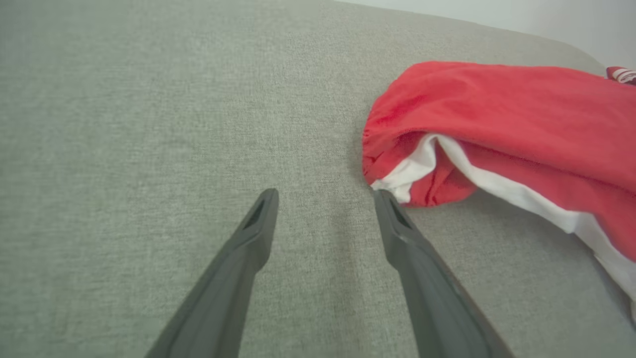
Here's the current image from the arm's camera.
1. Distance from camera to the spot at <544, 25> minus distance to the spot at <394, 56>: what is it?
31.7 cm
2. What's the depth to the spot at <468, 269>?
14.1 cm
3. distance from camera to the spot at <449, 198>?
13.8 cm
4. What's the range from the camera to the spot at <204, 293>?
6.2 cm
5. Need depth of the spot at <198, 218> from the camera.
12.3 cm
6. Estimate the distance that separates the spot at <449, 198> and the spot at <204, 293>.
13.3 cm
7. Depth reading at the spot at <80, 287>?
10.1 cm
